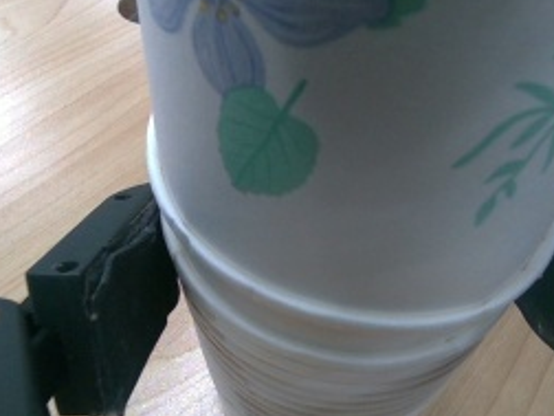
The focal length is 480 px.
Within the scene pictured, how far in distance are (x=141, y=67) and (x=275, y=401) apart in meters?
0.23

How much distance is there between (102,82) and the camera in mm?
266

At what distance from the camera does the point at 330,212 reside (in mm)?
53

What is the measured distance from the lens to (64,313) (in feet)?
0.24

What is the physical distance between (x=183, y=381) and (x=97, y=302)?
0.10 meters

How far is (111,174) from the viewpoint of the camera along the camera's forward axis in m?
0.23

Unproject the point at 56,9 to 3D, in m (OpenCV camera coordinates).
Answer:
(-0.137, -0.123, 0.308)

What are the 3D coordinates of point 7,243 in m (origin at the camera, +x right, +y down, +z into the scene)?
(-0.109, 0.014, 0.201)

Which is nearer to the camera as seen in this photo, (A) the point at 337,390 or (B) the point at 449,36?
(B) the point at 449,36

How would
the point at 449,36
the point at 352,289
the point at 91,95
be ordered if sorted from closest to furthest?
the point at 449,36, the point at 352,289, the point at 91,95

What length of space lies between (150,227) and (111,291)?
0.01 meters

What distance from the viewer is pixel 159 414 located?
158 mm

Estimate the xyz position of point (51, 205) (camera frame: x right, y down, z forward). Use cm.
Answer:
(-9.7, -0.1, 21.3)

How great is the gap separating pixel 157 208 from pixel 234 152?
1.73 inches

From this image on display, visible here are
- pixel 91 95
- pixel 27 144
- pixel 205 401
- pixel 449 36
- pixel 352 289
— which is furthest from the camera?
pixel 91 95

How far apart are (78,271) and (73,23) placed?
0.899 ft

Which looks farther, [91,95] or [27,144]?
[91,95]

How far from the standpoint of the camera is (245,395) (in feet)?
0.31

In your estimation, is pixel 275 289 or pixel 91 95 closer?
pixel 275 289

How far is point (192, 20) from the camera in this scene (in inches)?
1.84

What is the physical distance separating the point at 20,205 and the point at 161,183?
16.7 cm

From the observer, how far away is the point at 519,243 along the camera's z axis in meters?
0.06

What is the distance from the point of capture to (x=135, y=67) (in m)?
0.28
